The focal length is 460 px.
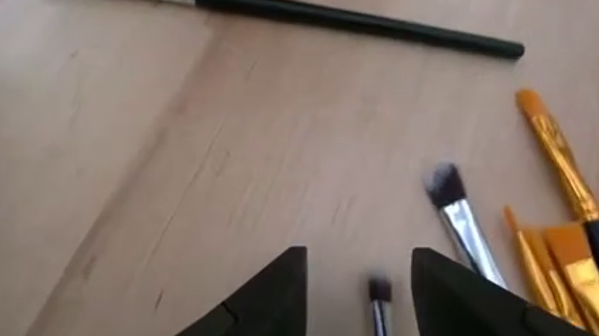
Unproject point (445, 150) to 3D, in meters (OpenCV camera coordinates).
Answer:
(0.044, -0.005, 0.135)

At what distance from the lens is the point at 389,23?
14.9 centimetres

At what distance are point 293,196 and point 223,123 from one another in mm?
30

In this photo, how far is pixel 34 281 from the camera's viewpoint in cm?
11.2

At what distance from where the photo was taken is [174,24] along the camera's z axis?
0.484 feet

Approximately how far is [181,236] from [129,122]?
0.04 m

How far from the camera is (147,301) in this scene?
11.1cm

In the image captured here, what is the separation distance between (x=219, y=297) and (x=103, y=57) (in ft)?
0.26

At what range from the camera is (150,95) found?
0.14 meters

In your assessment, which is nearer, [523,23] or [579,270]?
[579,270]

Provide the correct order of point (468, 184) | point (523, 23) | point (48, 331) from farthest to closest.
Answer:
point (523, 23), point (468, 184), point (48, 331)

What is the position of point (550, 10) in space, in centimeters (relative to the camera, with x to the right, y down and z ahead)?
(9.0, -5.6, 16.2)

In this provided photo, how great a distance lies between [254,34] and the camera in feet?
0.48

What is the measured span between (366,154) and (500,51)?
6.0 centimetres

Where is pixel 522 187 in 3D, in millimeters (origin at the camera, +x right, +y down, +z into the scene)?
(65, 6, 131)

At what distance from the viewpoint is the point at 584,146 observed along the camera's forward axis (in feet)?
0.45

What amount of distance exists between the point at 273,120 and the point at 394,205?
43mm

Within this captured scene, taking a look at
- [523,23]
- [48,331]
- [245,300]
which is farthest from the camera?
[523,23]

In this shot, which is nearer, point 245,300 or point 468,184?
point 245,300

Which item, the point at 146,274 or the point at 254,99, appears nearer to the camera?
the point at 146,274

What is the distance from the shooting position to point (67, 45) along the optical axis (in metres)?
0.14

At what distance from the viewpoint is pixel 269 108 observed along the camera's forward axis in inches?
5.38

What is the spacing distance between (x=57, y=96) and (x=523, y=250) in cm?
13.7
